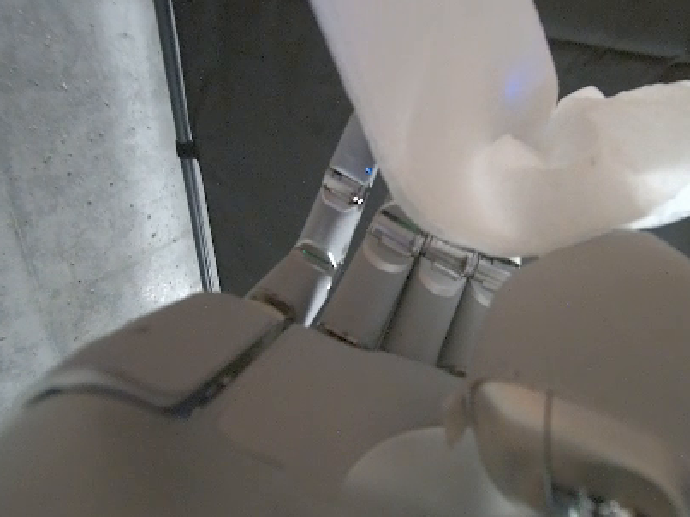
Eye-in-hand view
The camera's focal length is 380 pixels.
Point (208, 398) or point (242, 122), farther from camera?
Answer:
point (242, 122)
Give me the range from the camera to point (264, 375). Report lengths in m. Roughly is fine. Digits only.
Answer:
0.07
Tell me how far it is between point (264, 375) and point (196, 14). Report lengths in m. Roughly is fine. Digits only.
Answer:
0.62
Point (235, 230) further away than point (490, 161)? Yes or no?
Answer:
Yes.
